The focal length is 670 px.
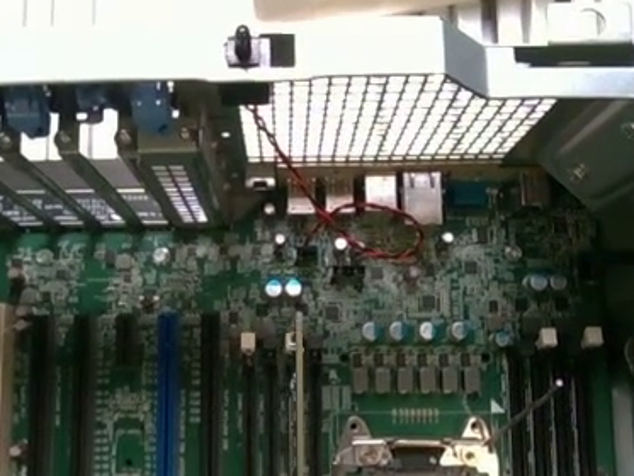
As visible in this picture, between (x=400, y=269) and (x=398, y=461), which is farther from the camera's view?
(x=400, y=269)

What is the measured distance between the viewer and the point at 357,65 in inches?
7.35

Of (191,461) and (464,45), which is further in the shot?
(191,461)

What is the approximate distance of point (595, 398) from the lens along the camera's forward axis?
31.9 cm

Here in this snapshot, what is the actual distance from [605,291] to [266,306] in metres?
0.162

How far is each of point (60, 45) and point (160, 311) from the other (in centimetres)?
16.2

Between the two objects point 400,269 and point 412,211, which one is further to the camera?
point 400,269

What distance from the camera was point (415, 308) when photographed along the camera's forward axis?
1.069ft

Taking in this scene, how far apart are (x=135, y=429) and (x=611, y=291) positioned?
234 mm

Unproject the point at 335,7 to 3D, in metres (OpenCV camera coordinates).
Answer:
(0.009, -0.121, 0.369)

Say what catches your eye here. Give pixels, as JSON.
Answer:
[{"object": "ram", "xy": [301, 413]}]

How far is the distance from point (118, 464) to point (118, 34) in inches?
8.04

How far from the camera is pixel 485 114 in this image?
0.842ft

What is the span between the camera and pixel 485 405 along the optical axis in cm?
31.7

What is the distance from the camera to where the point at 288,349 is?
0.990 feet

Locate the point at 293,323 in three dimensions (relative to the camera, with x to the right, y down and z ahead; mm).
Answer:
(-12, 42, 320)

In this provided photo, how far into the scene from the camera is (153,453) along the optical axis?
304 mm

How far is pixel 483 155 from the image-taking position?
0.987ft
